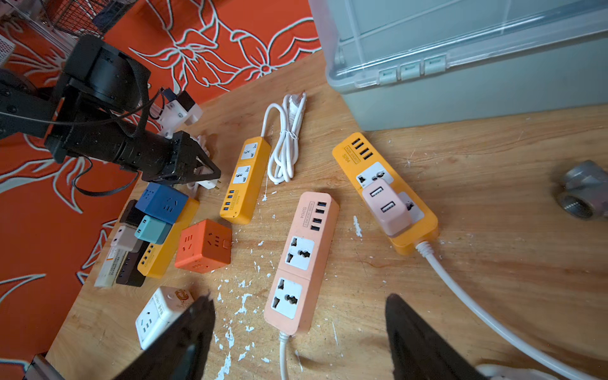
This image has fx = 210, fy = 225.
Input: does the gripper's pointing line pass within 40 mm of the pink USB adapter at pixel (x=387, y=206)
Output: No
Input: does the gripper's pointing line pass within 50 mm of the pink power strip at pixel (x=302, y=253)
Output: No
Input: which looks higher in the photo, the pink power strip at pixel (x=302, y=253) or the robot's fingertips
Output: The pink power strip at pixel (x=302, y=253)
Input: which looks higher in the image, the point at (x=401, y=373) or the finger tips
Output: The finger tips
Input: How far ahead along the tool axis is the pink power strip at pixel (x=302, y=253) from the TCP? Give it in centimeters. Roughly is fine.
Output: ~14 cm
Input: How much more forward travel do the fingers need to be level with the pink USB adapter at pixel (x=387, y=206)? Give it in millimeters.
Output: ~102 mm
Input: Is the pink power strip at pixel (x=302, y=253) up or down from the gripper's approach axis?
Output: Down
